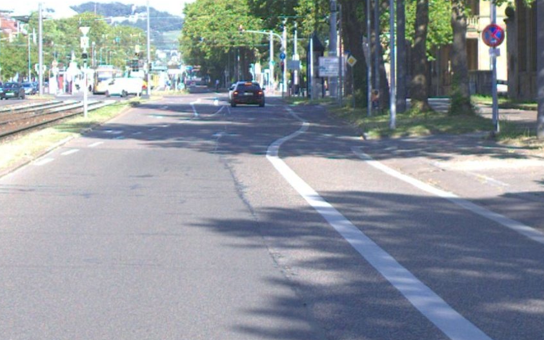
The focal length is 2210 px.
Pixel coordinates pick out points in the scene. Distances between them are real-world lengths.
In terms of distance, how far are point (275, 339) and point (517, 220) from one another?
12.8 metres

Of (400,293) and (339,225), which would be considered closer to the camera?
(400,293)

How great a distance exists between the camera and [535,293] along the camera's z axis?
1657cm

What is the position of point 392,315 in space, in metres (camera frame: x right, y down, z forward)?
(0.80, 0.96, 14.72)

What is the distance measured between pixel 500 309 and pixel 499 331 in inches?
58.9

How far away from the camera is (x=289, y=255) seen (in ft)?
64.0

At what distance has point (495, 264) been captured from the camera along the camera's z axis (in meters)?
19.3

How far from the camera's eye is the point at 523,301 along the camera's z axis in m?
15.9

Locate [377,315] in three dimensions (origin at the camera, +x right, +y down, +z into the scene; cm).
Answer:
(69, 96, 1469)

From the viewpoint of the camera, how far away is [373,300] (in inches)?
617

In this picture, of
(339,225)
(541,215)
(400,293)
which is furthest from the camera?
(541,215)

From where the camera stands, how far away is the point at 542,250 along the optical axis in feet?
69.6

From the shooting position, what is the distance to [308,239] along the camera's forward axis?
850 inches

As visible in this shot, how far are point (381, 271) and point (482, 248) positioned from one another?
3.13m

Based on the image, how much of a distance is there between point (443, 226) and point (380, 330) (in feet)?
34.3

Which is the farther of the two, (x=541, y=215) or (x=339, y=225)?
(x=541, y=215)

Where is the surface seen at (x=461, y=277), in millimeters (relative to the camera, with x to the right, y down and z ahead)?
(1511, 856, 17772)

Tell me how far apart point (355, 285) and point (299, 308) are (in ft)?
5.63

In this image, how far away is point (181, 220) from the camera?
78.3ft

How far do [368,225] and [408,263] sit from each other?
4.87 m

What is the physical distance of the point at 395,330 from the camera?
13.7 meters

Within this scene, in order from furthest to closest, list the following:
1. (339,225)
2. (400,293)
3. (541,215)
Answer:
1. (541,215)
2. (339,225)
3. (400,293)
